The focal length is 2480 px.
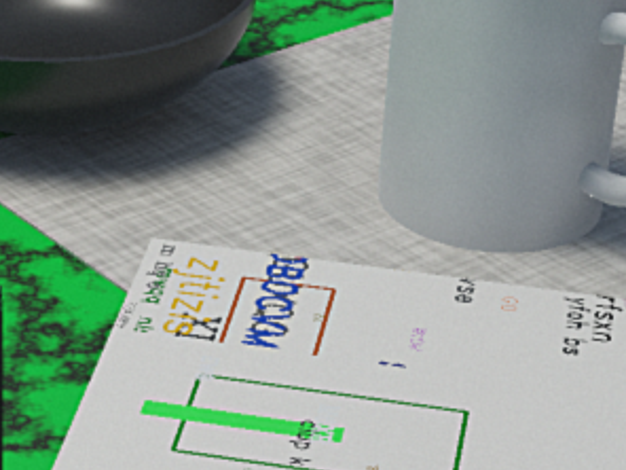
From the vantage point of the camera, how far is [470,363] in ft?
2.539

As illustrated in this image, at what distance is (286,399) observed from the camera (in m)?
0.750

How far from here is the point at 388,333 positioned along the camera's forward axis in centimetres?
78.6

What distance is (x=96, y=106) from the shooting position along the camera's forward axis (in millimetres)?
850
